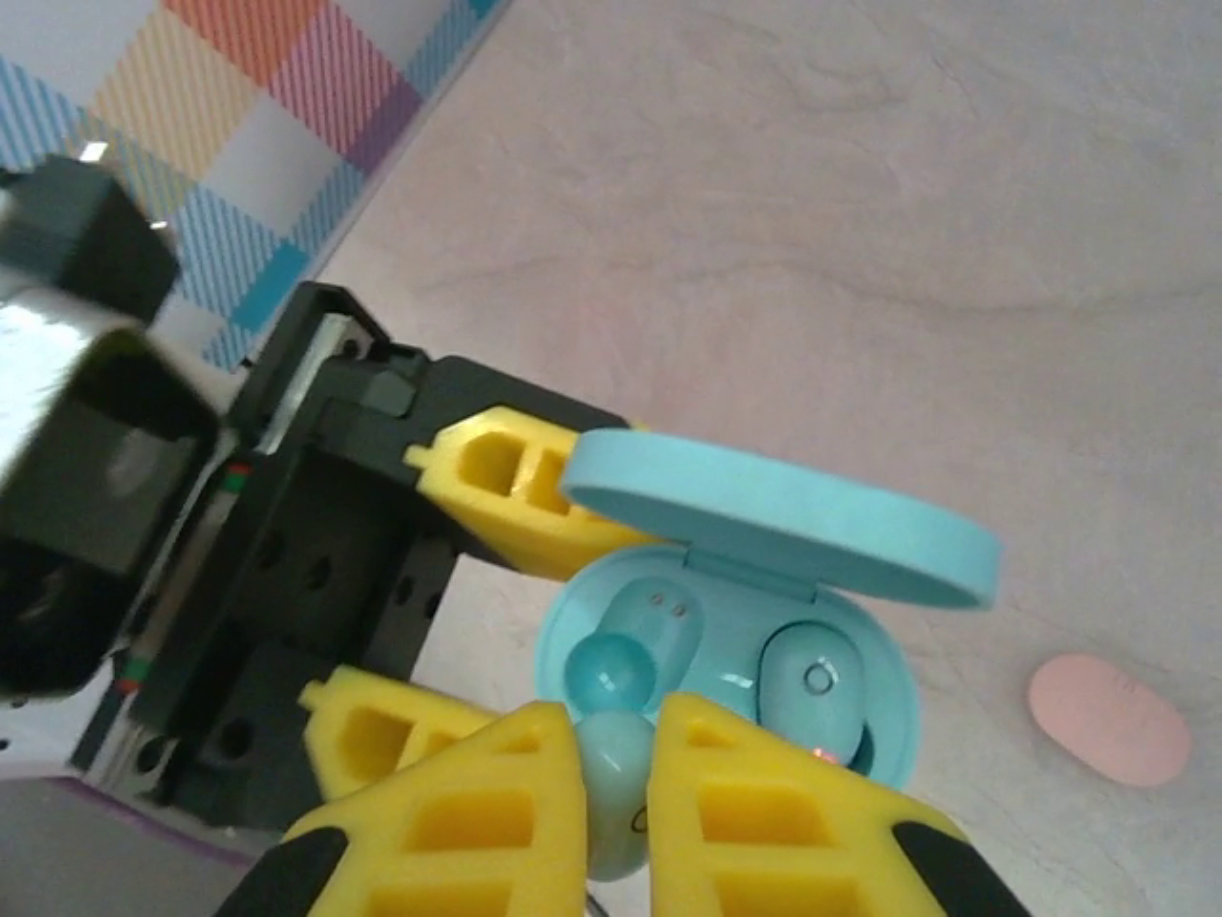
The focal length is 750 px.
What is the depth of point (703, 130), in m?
0.489
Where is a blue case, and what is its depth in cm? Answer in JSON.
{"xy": [680, 616], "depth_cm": 11.6}
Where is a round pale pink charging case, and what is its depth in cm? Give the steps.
Location: (1096, 711)
Endpoints: (1082, 761), (1136, 680)
Span in pixels = √((1136 - 1082)² + (761 - 680)²) = 97 px
Actual span ≈ 4.0 cm
Depth = focal length × actual span / span in pixels = 750 × 4.0 / 97 = 30.9 cm
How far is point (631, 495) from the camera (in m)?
0.091
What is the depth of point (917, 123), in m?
0.432
